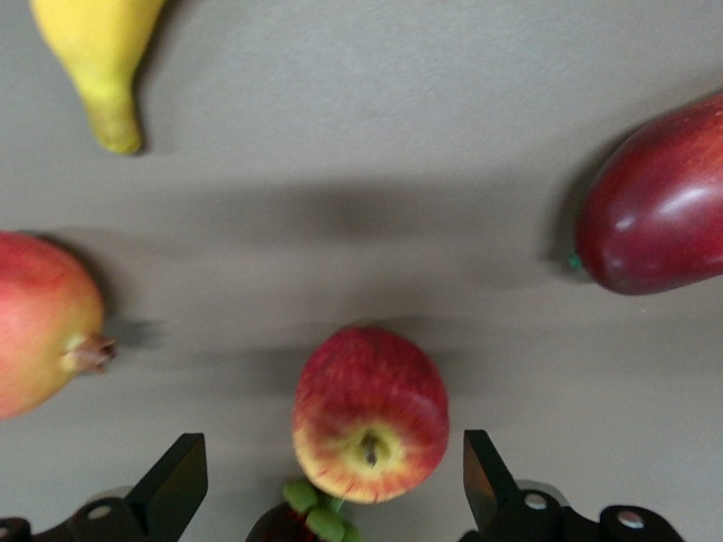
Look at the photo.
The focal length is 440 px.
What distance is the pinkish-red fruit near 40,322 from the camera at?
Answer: 171 millimeters
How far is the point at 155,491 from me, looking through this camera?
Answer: 114 millimeters
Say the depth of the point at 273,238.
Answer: 210 millimeters
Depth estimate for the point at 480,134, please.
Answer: 194 millimeters
